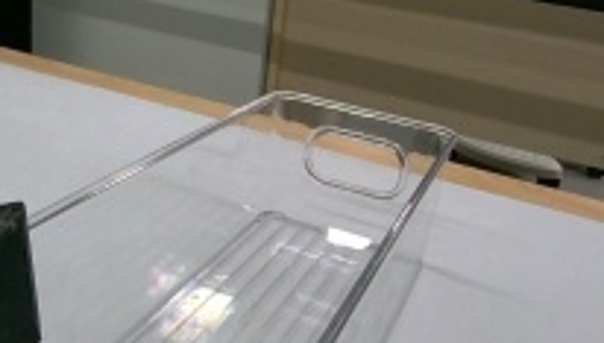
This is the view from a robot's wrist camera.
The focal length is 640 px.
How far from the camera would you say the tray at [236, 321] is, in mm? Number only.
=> 268
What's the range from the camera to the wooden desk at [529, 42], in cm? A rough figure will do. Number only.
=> 137
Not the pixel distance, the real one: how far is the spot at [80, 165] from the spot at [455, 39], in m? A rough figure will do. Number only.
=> 1.17
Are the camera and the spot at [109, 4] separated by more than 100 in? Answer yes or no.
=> No.
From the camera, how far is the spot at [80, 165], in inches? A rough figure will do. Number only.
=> 16
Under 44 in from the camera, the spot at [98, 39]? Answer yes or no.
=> No.
